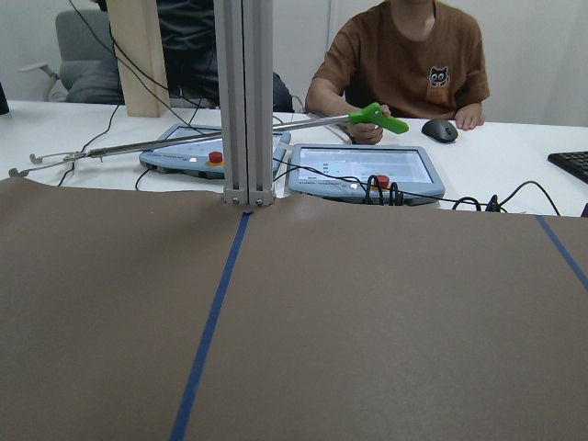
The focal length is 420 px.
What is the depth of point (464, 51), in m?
1.324
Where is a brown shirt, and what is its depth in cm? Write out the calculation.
Location: (427, 78)
Edge pixels: (325, 56), (484, 62)
Size in pixels = sqrt((484 - 325)^2 + (62 - 56)^2) = 159 px
Real size ≈ 51.4 cm
Distance = focal length * real size / size in pixels = 420 * 51.4 / 159 = 135.8 cm
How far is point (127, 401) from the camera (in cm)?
33.4
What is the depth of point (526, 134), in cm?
115.1
